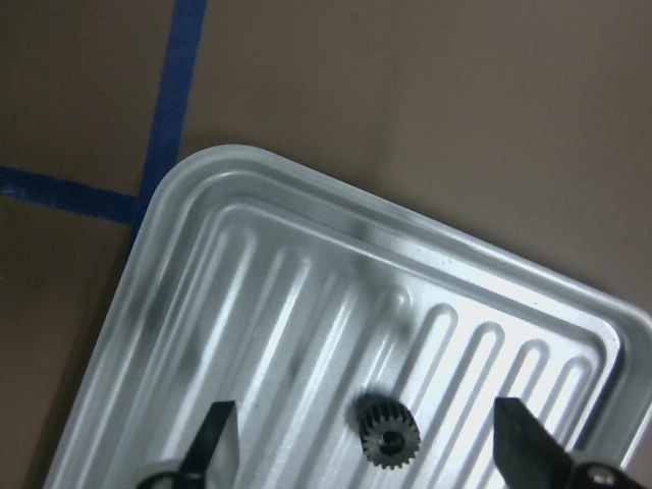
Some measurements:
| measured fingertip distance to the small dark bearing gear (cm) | 2.3 |
